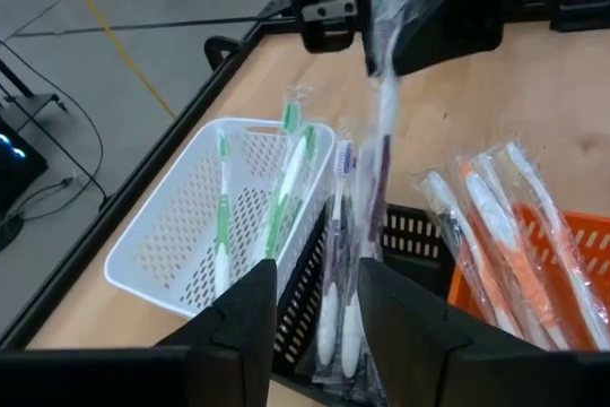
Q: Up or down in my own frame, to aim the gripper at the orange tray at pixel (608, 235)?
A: Down
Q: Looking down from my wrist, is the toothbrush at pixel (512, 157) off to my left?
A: Nope
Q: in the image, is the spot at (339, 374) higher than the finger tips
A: Nope
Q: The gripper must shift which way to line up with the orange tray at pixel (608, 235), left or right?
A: Right
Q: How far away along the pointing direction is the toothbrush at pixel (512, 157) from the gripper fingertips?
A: 16.5 cm
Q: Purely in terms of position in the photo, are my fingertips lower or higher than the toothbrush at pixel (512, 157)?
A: Lower
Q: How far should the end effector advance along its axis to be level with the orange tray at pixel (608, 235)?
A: 12.0 cm
